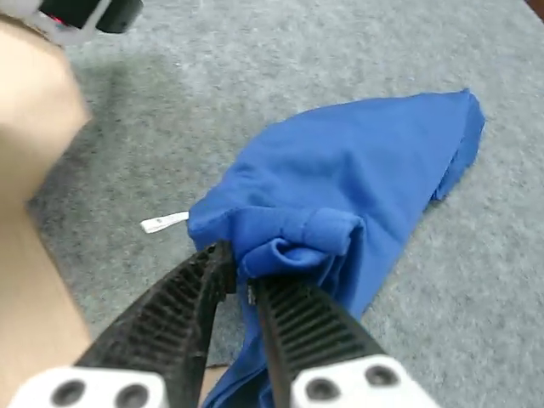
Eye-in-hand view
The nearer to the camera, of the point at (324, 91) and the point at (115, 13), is the point at (115, 13).
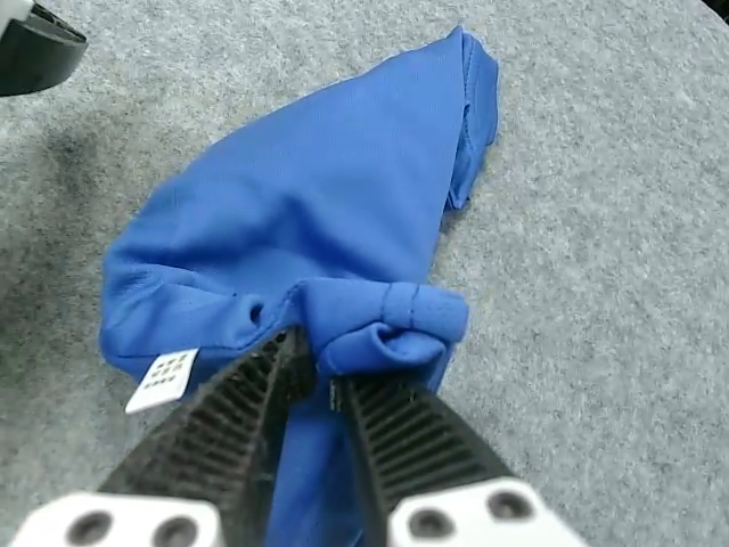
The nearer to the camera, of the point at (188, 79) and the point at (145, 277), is the point at (145, 277).
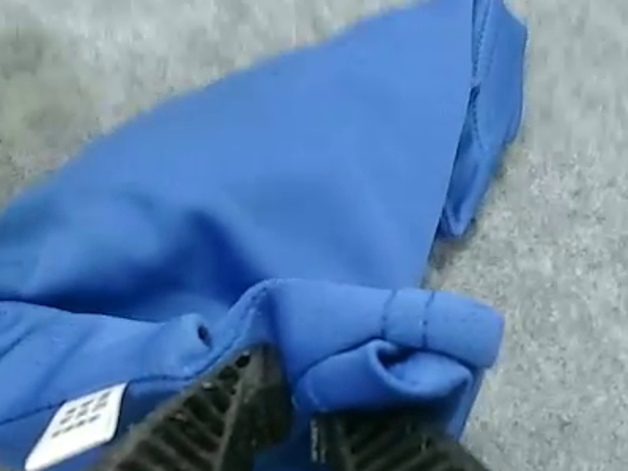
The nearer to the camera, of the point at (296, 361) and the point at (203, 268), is the point at (296, 361).
